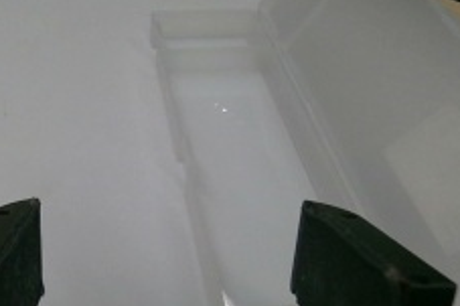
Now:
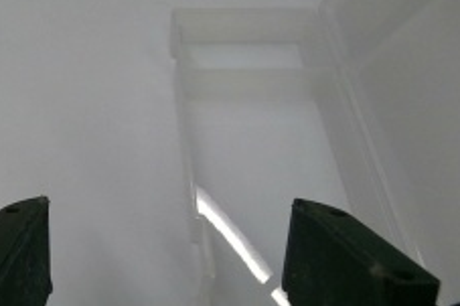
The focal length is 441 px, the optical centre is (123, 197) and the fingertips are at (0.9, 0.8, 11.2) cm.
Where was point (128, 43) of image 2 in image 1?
[119, 38]
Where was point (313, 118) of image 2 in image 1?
[261, 86]
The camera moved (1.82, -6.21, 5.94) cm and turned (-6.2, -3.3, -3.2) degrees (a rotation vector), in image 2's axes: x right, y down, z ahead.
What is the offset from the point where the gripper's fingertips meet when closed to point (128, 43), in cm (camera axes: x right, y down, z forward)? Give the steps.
In image 1: (119, 38)
Lens distortion: small
Without the rotation = (119, 38) rotated by (6.2, 3.3, 3.2) degrees = (156, -18)
Shift in y = -18 − 43 = -61 px
Pixels from centre = -18 − 197 = -215 px
Depth = (focal length × move down − pixels from centre × move ahead) ÷ shift = (441 × (-6.21) − (-215) × 5.94) ÷ (-61) = (-2738.61 − (-1277.1)) ÷ (-61) = -1461.51 ÷ (-61) = 24.0 cm
Right of the camera = (x − centre x) × depth ÷ focal length = (128 − 123) × 24.0 ÷ 441 = 0.3 cm
Down from the camera = (y − centre y) × depth ÷ focal length = (43 − 197) × 24.0 ÷ 441 = -8.4 cm
Offset = (right, down, depth) − fingertips = (0.3, -8.4, 24.0) − (0.9, 0.8, 11.2) = (-0.6, -9.2, 12.8) cm
Would the fingertips close on that exact spot? no
